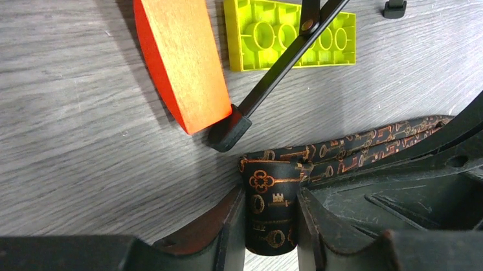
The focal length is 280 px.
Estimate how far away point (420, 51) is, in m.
0.292
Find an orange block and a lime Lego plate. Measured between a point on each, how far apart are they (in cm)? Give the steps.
Orange block: pixel (172, 21), depth ≈ 9.8 cm
Lime Lego plate: pixel (261, 21), depth ≈ 13.1 cm
Offset across the image ≈ 3.4 cm
Depth offset = 13.1 − 9.8 = 3.3 cm
Straight-line distance = √(offset across the image² + depth offset²) = √(3.4² + 3.3²) = 4.7 cm
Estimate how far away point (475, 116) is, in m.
0.144
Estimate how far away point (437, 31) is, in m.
0.317
